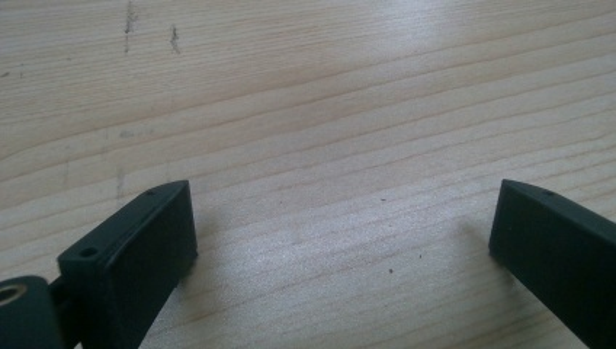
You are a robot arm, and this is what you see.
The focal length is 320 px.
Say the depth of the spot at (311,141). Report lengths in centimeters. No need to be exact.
Close to 12 centimeters.
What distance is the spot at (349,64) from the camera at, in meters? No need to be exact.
The spot at (349,64) sits about 0.13 meters away.
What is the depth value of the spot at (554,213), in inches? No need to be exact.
I'd say 3 inches.
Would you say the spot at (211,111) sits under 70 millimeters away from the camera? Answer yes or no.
No
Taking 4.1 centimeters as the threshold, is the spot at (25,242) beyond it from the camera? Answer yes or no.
Yes
